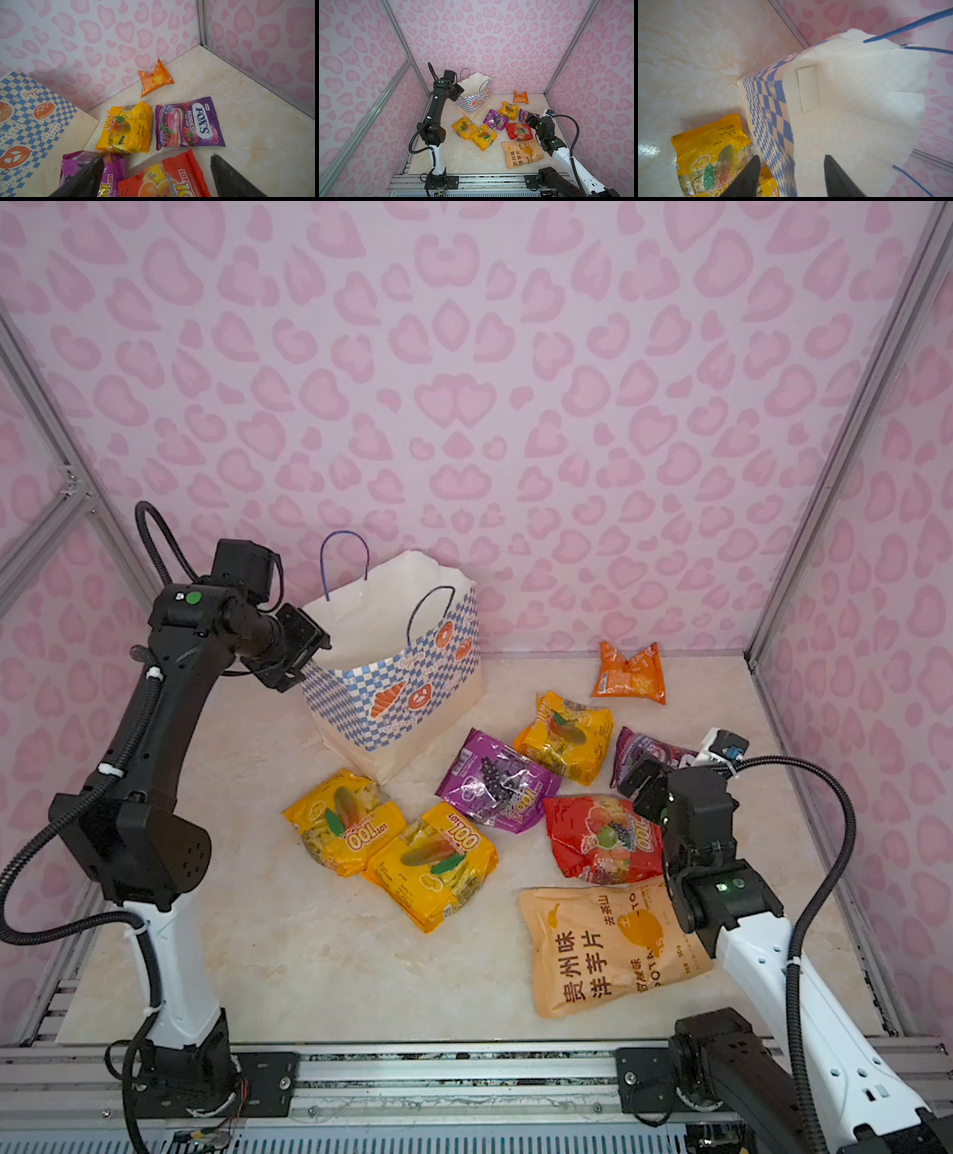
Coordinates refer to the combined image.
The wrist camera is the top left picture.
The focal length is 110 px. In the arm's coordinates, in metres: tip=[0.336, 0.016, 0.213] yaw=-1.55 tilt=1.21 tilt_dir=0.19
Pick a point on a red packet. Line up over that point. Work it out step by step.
Red packet: at (170, 179)
Going straight down, the gripper lands at: (190, 182)
Gap right in the picture ≈ -0.037 m
Gap up in the picture ≈ 0.006 m
Picture right, in the arm's axes = (cos(yaw), sin(yaw)) = (cos(-1.55), sin(-1.55)) = (0.021, -1.000)
Picture up, in the arm's axes = (-sin(yaw), cos(yaw)) = (1.000, 0.021)
Move = gap right × picture right + gap up × picture up = -0.037 × (0.021, -1.000) + 0.006 × (1.000, 0.021) = (0.005, 0.037) m
Goal = tip + move = (0.336, 0.016) + (0.005, 0.037) = (0.341, 0.053) m
Length of the move = √(0.005² + 0.037²) = 0.037 m
Lined up before the move (within 0.02 m)? 0.037 ≥ 0.02, so no
